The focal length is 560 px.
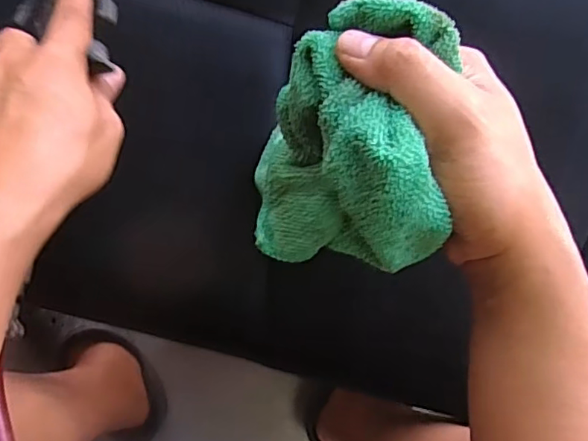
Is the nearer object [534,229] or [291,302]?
[534,229]

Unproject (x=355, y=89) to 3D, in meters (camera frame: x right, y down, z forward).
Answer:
(0.026, -0.055, 0.230)

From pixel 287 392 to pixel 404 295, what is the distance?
42.6 centimetres

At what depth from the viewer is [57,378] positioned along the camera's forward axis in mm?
548

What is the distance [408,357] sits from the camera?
15.47 inches

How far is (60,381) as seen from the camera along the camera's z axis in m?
0.543

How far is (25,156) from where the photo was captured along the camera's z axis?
0.955 feet

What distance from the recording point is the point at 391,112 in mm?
221

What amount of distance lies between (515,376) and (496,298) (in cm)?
3.5

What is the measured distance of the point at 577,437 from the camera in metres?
0.234

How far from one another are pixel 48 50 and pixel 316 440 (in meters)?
0.576

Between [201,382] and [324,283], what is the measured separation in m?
0.421

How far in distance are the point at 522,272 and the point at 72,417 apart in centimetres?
43.0

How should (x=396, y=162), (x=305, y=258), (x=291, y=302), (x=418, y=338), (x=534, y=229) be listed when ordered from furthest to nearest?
(x=291, y=302) > (x=418, y=338) > (x=305, y=258) > (x=534, y=229) > (x=396, y=162)

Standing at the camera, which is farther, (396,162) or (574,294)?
(574,294)

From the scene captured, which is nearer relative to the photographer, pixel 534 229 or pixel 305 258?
pixel 534 229

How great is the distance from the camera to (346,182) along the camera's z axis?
0.226 m

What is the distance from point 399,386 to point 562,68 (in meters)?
0.255

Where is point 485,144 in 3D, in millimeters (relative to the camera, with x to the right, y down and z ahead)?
(76, -30, 218)

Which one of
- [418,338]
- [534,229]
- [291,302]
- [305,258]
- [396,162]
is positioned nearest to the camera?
[396,162]

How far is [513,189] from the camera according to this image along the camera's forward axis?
8.95 inches

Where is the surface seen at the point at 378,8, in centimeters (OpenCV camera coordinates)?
(3.6, -8.9, 23.2)

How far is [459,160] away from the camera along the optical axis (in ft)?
0.729
